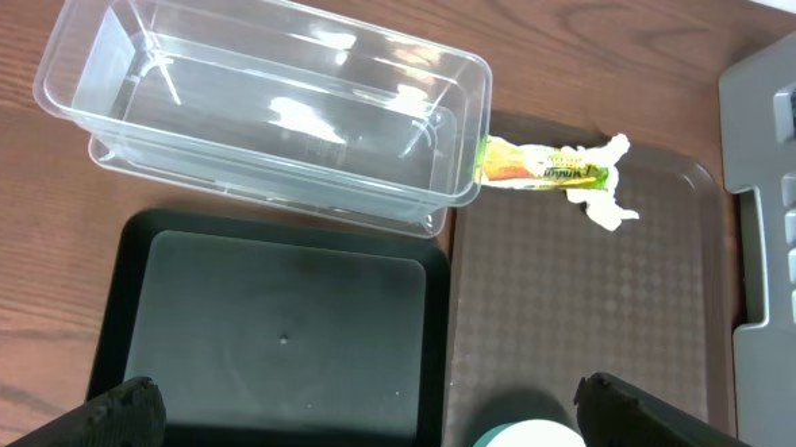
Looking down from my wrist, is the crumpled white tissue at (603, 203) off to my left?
No
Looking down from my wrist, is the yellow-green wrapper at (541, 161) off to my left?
No
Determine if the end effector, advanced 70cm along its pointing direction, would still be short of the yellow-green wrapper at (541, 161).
No
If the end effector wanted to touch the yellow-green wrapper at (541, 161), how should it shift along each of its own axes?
Shift 17.6cm right, 4.7cm down and 36.1cm forward.
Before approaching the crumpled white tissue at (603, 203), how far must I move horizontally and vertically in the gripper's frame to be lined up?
Move the gripper 24.1cm right and 8.6cm down.
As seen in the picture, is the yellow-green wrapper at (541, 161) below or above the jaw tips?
In the picture, the yellow-green wrapper at (541, 161) is above the jaw tips.
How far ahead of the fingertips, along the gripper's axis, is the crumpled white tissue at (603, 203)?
Around 34.7cm forward.
